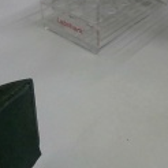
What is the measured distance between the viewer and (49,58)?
0.315 meters

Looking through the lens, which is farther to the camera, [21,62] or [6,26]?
[6,26]

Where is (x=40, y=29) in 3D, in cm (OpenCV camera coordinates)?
(-4.7, -6.2, 35.2)

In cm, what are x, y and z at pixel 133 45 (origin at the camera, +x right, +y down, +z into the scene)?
(5.5, -4.3, 32.6)

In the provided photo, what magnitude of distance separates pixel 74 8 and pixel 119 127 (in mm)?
136

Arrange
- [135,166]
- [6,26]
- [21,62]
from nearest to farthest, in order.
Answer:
[135,166], [21,62], [6,26]

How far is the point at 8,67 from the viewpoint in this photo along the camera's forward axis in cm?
30.4

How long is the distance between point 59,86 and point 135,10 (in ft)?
0.504

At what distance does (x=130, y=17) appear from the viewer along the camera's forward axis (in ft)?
1.184

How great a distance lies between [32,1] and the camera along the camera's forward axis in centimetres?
39.9

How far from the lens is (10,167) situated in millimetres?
81

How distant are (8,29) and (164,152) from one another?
22.3 centimetres

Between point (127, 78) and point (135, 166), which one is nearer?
point (135, 166)

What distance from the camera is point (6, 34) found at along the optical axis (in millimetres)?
345

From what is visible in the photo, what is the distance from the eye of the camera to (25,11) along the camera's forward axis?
0.382m

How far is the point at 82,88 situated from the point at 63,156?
0.241ft

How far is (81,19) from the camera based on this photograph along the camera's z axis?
0.312 metres
